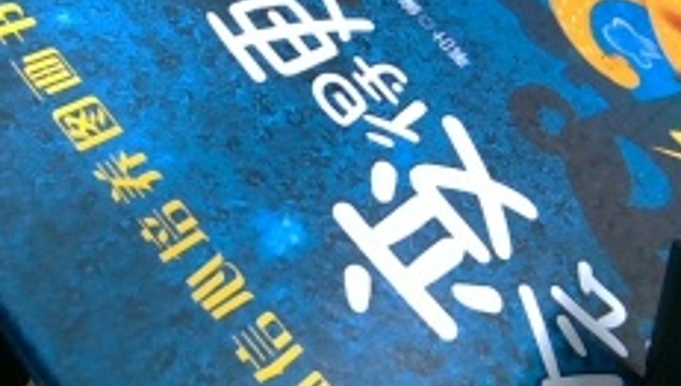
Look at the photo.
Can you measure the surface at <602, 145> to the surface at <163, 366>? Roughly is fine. approx. 9 centimetres
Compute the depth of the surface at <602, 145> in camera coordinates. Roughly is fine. approx. 12 centimetres
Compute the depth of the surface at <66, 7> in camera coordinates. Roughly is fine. approx. 9 centimetres
